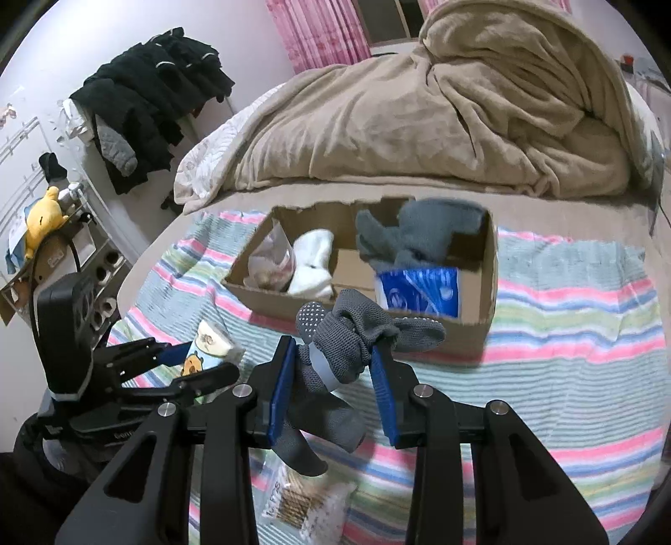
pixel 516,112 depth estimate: 26.7 cm
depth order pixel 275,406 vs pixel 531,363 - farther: pixel 531,363
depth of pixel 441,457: 4.7 cm
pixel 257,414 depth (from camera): 7.0 cm
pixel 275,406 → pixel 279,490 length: 15.9 cm
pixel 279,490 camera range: 15.4 cm
